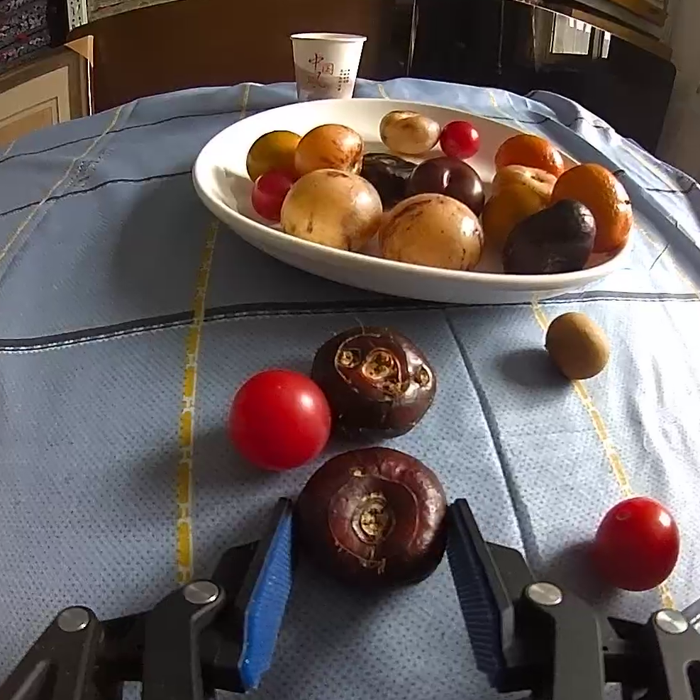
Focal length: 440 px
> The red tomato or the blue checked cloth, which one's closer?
The red tomato
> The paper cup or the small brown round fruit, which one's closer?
The small brown round fruit
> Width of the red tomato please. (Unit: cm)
3.0 cm
